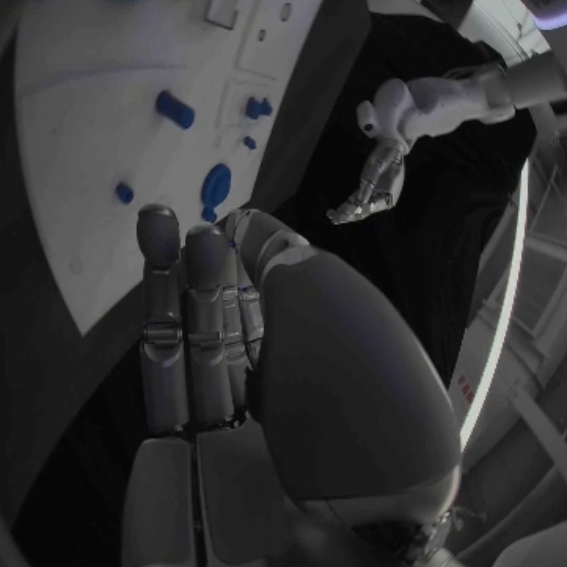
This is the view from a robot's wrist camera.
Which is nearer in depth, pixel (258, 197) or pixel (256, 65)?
pixel (256, 65)
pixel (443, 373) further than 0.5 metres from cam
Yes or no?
Yes
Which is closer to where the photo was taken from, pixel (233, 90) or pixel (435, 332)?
pixel (233, 90)
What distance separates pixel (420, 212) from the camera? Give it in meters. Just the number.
0.90
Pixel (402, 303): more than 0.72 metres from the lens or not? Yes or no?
Yes
